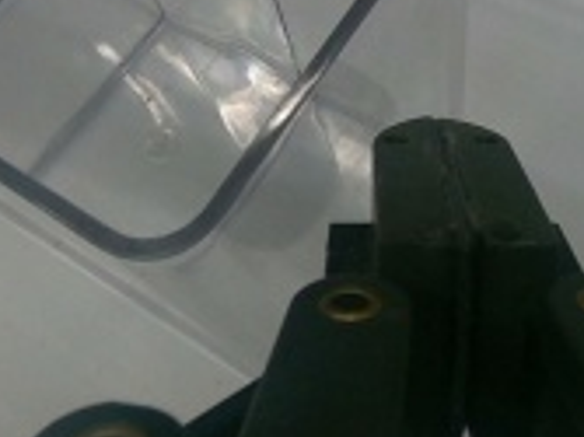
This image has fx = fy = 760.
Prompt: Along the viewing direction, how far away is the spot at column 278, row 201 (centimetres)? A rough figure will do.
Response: I'd estimate 17 centimetres.

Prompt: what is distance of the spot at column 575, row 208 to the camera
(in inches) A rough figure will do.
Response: Close to 6 inches.

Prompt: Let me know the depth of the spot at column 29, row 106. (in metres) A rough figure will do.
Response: 0.19 metres.

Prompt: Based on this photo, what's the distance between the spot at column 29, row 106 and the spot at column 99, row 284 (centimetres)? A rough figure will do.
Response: Close to 5 centimetres.

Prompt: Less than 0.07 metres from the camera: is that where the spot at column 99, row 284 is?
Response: no

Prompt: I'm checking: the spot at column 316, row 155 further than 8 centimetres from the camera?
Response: yes

